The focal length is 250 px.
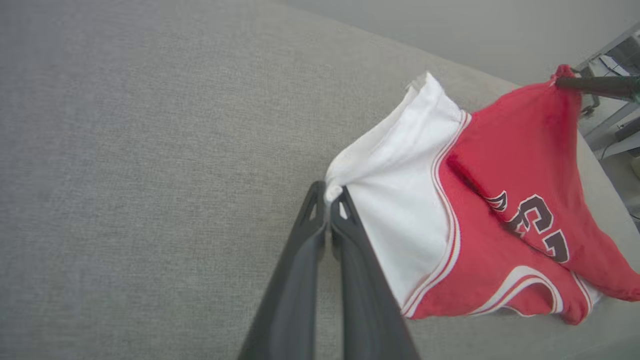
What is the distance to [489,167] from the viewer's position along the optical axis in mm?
272

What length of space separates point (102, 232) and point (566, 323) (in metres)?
0.489

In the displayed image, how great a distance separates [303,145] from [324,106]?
6.1 cm

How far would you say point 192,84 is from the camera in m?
0.237

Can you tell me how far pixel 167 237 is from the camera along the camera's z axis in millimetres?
179

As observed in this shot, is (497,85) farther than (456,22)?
No

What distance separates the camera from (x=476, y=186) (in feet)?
0.881

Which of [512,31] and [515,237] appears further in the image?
[512,31]

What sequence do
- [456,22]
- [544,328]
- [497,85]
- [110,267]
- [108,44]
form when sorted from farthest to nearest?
[456,22]
[497,85]
[544,328]
[108,44]
[110,267]

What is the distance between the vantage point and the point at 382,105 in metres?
0.309

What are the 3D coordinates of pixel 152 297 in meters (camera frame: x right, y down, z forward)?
(-0.116, 0.087, 0.165)

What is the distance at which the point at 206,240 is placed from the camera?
0.187 meters

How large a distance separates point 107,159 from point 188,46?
0.145 meters

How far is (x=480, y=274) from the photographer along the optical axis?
208 millimetres

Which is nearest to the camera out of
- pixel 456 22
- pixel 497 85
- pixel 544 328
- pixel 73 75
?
pixel 73 75

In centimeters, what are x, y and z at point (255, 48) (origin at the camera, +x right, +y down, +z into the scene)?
(-7.5, -14.5, 28.5)

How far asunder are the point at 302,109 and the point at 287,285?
224mm

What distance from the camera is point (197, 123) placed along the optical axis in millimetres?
220

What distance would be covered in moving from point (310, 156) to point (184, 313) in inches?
6.38

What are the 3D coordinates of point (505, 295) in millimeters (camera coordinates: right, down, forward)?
(177, 118, 225)

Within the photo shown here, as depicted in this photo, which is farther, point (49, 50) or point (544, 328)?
point (544, 328)

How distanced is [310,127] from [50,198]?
215 millimetres

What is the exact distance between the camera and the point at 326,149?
0.251 meters
